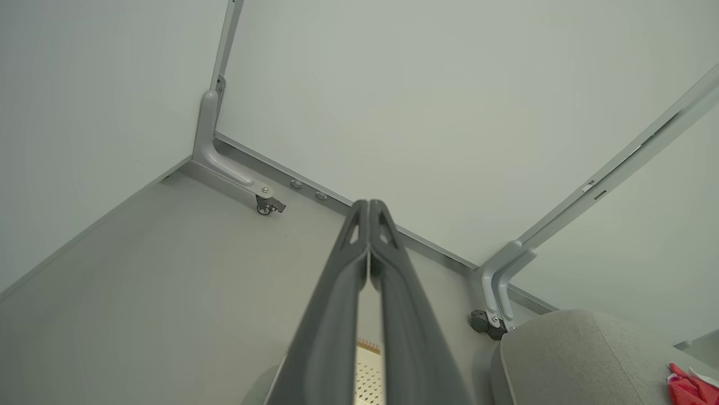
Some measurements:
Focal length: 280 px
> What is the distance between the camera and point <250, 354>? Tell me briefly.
About 49.5 centimetres.
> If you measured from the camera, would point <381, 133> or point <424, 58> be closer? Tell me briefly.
Point <424, 58>, I think.
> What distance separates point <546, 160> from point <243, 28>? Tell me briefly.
They're about 79.8 centimetres apart.
